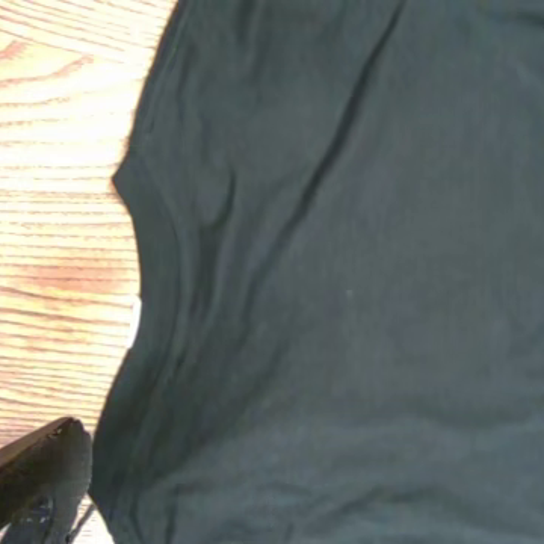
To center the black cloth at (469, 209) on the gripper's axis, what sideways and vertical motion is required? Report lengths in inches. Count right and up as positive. 3.7, -1.2
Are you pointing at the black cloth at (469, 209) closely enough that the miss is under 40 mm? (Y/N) N
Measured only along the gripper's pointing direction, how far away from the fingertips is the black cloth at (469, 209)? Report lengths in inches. 9.3
